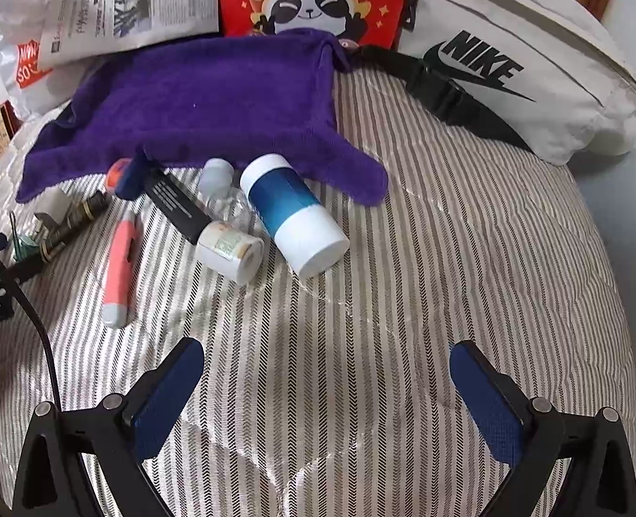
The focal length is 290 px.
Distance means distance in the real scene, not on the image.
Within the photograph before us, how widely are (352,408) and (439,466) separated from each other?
66mm

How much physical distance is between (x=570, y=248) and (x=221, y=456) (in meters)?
0.332

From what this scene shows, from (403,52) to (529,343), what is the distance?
35.6 centimetres

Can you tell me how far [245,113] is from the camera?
0.788 feet

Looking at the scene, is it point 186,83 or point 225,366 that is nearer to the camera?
point 225,366

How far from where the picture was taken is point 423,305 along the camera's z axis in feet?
0.556

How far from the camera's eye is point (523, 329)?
0.534 feet

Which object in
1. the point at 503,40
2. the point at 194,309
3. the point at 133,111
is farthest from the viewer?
the point at 133,111

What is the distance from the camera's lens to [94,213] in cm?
18.5

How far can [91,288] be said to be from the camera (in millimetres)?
160

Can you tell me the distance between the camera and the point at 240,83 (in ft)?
0.874

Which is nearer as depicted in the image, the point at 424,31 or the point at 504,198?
the point at 504,198

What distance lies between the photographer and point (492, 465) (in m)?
0.120

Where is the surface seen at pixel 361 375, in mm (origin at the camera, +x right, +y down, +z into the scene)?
(24, 65, 148)

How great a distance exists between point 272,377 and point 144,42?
42.4 cm

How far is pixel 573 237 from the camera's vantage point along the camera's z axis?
0.210 metres

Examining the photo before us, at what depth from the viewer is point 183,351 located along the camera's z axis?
0.295 ft

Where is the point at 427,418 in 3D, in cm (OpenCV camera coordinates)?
(6.1, 9.1, 13.7)

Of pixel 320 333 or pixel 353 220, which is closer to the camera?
pixel 320 333

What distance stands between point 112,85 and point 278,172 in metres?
0.341

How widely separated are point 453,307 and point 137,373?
0.202 meters

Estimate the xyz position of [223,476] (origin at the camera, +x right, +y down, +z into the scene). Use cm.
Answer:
(-5.2, 11.7, 11.7)

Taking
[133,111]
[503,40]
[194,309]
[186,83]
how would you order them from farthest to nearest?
[186,83], [133,111], [503,40], [194,309]
